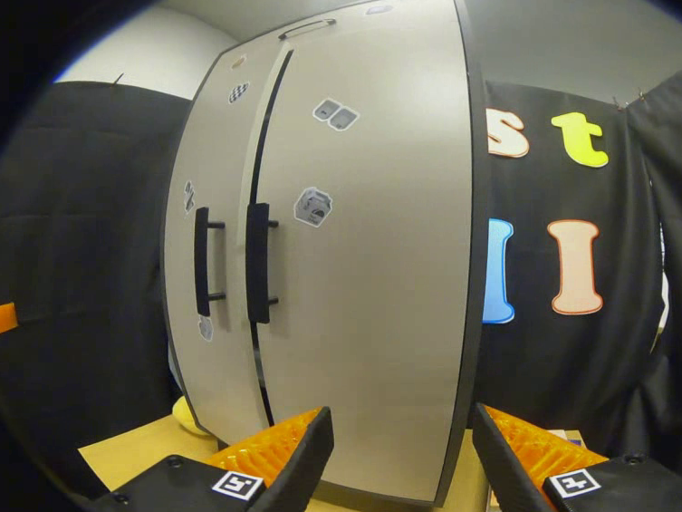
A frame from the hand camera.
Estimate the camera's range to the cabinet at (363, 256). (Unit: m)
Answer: About 0.294m
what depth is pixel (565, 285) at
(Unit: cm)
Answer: About 62.8cm
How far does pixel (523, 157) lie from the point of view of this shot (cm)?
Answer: About 70.9cm
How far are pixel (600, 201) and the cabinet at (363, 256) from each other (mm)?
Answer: About 851mm
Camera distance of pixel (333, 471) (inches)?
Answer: About 13.0in
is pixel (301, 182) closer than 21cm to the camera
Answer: Nope
